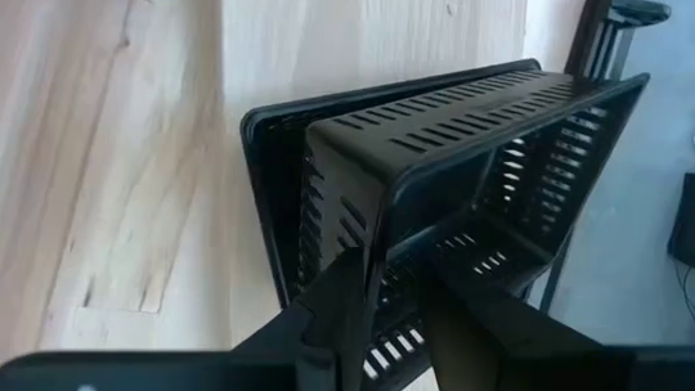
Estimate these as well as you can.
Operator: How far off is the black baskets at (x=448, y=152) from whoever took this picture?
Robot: From where the picture was taken, the black baskets at (x=448, y=152) is about 11.1 cm away.
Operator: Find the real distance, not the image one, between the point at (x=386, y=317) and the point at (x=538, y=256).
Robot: The real-world distance between the point at (x=386, y=317) and the point at (x=538, y=256) is approximately 10.5 cm.
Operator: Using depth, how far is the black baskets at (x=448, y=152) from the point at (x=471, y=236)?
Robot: In the real scene, the black baskets at (x=448, y=152) and the point at (x=471, y=236) are separated by 14.9 cm, point to point.
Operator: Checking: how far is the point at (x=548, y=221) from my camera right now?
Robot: The depth of the point at (x=548, y=221) is 23.3 cm.
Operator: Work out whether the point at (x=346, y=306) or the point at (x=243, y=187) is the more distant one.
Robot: For the point at (x=346, y=306) versus the point at (x=243, y=187), the deeper object is the point at (x=243, y=187).
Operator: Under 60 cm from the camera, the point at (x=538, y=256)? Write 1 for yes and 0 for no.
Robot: 1
